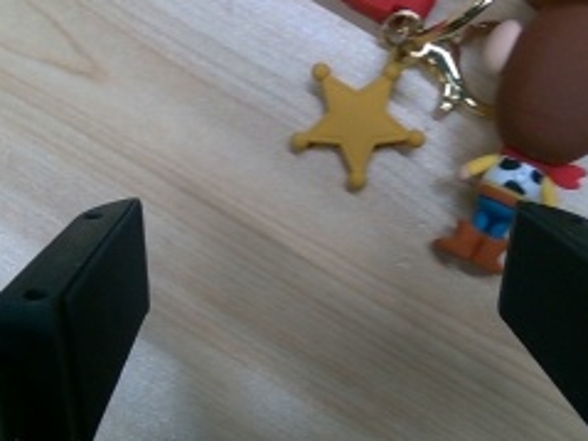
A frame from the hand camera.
### How far back from the lens is the surface at (407, 247)? [cm]
12.5 cm

### What is the distance between the surface at (79, 218) and the surface at (448, 94), measured point to point? [cm]
8.7 cm

### When you look at this photo, can you tell me which of the two, the surface at (360, 343) or the surface at (79, 218), is positioned farther away from the camera that took it?
the surface at (360, 343)

### i need the depth for the surface at (321, 57)
[cm]
12.8 cm

### please estimate depth for the surface at (448, 94)
[cm]
12.7 cm

